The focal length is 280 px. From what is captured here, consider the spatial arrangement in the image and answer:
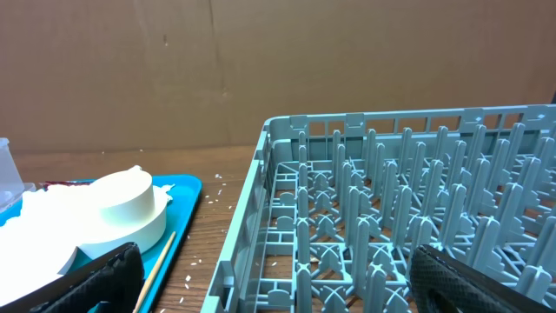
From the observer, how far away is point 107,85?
0.608m

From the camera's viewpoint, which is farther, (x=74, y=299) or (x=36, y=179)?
(x=36, y=179)

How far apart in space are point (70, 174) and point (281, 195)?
0.461 m

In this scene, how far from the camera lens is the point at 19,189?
1.659 feet

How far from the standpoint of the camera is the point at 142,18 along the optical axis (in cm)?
54.1

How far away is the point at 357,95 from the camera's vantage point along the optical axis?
590 mm

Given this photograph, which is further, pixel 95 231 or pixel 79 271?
pixel 95 231

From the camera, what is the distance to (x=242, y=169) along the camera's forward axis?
1.778 ft

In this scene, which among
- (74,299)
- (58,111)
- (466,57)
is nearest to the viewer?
(74,299)

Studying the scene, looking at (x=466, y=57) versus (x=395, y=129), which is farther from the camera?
(x=466, y=57)

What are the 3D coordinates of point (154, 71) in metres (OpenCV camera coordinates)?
(-0.254, -0.175, 0.587)

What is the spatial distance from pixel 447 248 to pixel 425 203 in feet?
0.195

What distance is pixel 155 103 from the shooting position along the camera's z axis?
619mm

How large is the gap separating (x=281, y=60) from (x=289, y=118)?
151mm

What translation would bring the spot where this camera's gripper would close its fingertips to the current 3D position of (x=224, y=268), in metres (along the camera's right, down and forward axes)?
(-0.032, 0.036, 0.081)

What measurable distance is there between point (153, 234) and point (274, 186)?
0.614 ft

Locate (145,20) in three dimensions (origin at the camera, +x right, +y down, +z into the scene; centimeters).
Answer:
(-25.2, -26.2, 54.2)

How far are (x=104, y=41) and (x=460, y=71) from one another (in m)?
0.719

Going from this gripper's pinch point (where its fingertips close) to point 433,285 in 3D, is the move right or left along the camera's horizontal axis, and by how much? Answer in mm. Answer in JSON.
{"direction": "right", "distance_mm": 47}

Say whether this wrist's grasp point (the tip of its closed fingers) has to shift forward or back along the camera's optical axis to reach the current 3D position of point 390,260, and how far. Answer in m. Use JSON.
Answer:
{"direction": "forward", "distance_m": 0.194}

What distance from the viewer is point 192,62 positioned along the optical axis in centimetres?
57.4

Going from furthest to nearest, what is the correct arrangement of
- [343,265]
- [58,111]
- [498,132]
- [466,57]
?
[58,111] > [466,57] > [498,132] > [343,265]

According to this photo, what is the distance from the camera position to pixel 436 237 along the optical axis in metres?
0.315

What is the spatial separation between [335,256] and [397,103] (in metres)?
0.413

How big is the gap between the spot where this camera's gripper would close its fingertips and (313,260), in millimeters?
238

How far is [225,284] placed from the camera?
178mm

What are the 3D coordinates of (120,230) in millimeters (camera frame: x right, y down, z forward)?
(-175, 85, 316)
